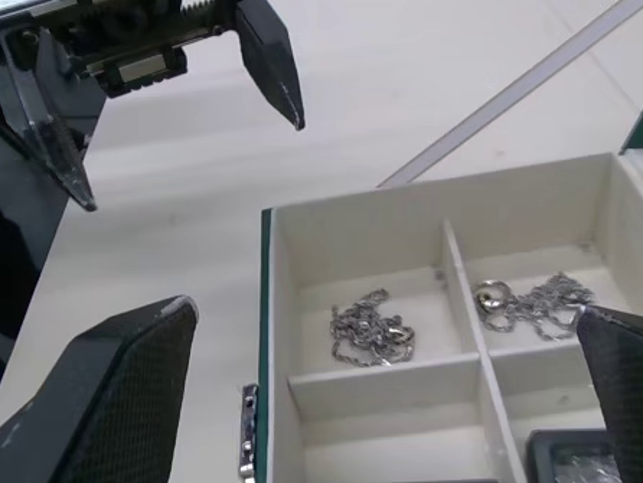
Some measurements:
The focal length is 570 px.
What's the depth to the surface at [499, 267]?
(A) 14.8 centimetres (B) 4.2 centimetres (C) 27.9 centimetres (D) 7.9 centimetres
(C) 27.9 centimetres
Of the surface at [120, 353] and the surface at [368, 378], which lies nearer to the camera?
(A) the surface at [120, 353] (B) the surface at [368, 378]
(A) the surface at [120, 353]
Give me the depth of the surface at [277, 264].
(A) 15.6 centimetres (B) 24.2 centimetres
(B) 24.2 centimetres
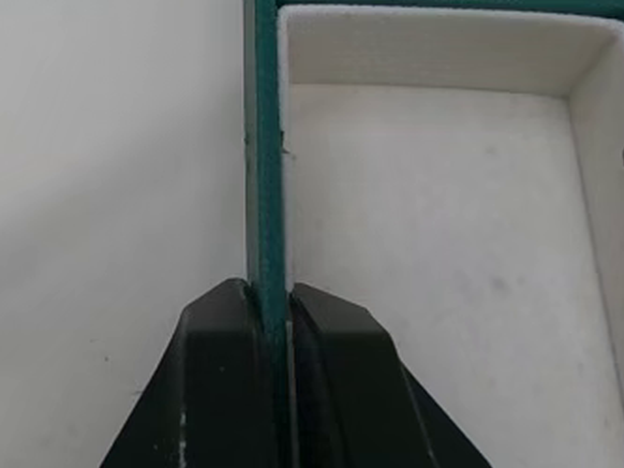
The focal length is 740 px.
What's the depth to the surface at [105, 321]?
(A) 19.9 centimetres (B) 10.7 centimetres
(B) 10.7 centimetres
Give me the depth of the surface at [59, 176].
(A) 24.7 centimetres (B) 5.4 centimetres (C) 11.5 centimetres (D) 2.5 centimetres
(C) 11.5 centimetres
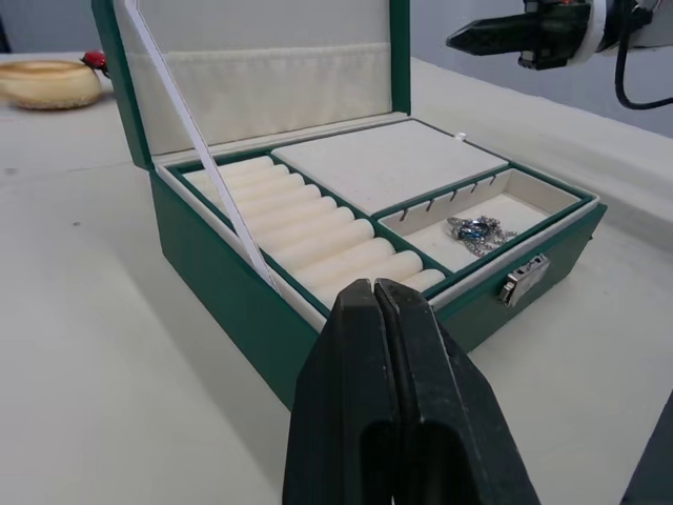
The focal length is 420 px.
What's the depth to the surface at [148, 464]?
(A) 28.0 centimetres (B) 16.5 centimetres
(B) 16.5 centimetres
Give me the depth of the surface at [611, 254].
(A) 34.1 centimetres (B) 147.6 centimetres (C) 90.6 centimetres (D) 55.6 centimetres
(A) 34.1 centimetres
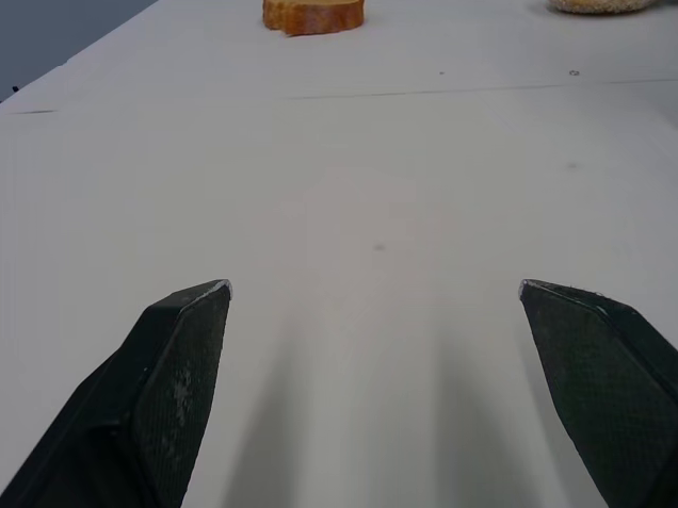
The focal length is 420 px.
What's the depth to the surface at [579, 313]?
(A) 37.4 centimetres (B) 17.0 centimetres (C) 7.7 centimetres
(C) 7.7 centimetres
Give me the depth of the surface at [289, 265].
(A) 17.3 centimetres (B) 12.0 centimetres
(A) 17.3 centimetres
